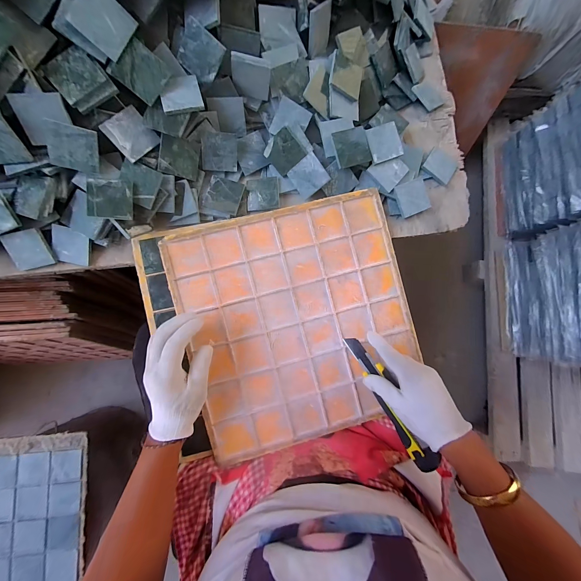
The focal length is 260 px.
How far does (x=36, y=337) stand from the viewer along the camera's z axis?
1.582ft

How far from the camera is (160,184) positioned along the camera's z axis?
34.9 cm

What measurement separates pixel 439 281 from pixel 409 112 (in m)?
0.655

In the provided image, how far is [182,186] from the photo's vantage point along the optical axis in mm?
374

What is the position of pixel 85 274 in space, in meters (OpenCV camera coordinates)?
(-0.401, -0.031, 0.509)

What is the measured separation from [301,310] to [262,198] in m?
0.180

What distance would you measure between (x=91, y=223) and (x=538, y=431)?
1.243 meters

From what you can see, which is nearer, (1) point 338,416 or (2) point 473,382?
(1) point 338,416

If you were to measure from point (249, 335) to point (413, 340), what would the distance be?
0.787 feet

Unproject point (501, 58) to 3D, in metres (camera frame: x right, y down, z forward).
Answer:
(0.534, -0.588, 0.660)

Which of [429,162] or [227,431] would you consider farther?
[429,162]

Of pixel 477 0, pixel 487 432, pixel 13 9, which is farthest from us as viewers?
pixel 487 432

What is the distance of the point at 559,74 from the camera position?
0.722 meters

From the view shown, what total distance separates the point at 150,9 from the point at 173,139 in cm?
13.0

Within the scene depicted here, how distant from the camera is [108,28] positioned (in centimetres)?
28.3

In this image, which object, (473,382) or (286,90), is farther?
(473,382)

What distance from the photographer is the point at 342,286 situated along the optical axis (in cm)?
38.7

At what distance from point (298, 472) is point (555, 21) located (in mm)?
1113

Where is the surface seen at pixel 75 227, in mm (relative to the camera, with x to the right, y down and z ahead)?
(-294, -87, 357)

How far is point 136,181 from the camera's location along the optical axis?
34.1 centimetres

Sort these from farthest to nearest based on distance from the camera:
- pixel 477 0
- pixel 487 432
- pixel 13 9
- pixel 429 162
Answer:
1. pixel 487 432
2. pixel 477 0
3. pixel 429 162
4. pixel 13 9

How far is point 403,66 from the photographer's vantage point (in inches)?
16.75

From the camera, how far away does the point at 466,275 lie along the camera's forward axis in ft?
2.877
